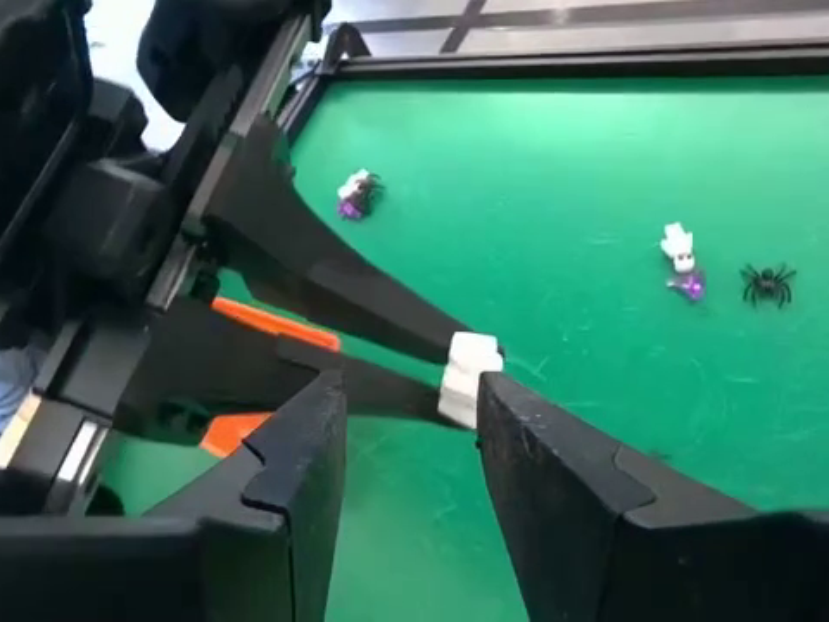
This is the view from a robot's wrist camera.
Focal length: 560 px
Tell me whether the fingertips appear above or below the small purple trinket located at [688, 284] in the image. below
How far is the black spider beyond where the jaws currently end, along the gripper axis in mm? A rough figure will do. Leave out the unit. 235
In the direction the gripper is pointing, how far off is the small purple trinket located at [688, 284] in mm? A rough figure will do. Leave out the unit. 257
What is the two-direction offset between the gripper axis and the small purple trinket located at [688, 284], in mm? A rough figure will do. 198 right, then 60 down
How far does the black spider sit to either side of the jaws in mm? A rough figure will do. 236 right
